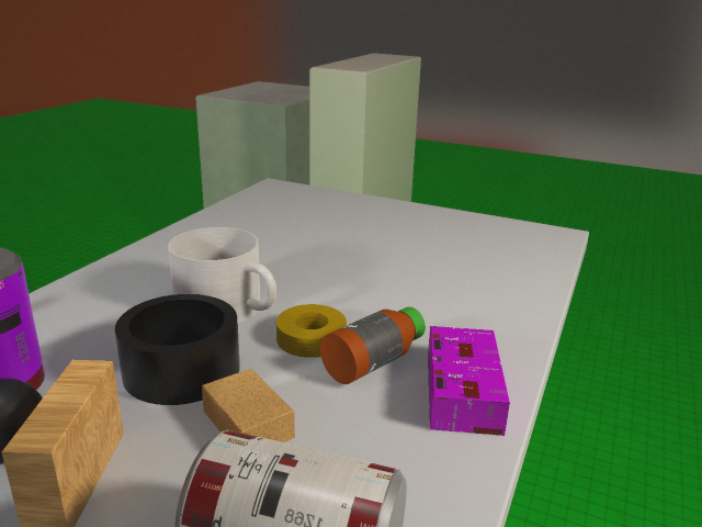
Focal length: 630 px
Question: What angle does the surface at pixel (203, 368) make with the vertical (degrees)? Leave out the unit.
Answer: 0

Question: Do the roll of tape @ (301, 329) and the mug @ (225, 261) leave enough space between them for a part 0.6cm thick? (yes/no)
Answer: yes

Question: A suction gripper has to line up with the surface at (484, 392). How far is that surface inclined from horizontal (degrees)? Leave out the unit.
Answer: 0

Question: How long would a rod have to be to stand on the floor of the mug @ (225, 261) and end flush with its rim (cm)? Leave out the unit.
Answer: 6.5

